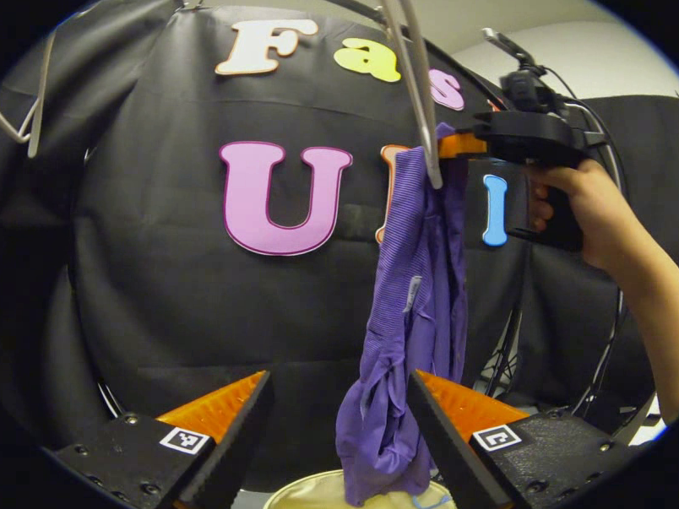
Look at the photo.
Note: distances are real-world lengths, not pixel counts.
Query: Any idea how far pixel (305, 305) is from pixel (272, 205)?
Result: 245 millimeters.
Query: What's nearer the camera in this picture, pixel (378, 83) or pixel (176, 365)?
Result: Pixel (176, 365).
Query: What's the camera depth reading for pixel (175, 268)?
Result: 447 millimeters.
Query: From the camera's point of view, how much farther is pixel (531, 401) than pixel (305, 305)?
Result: 285 millimeters.
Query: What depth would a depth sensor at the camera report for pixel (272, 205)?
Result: 528 millimeters.
